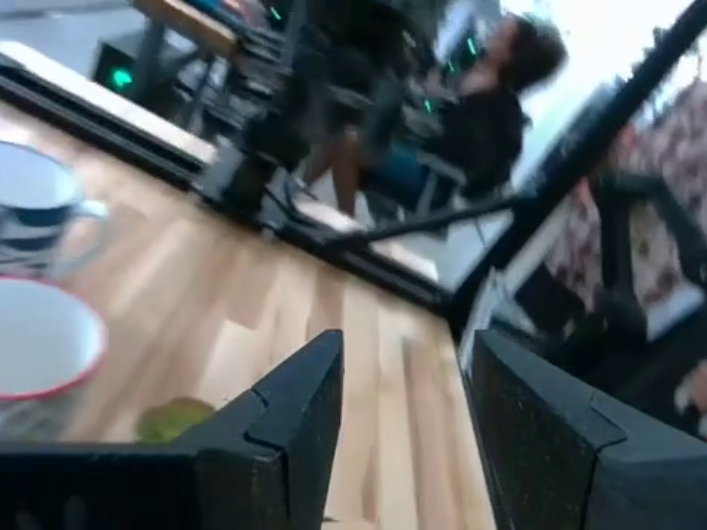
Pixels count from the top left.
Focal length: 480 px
**Determine whether the grey-patterned mug at (6, 200) is within 20 centimeters of the end-effector fingertips.
A: No
B: Yes**
A

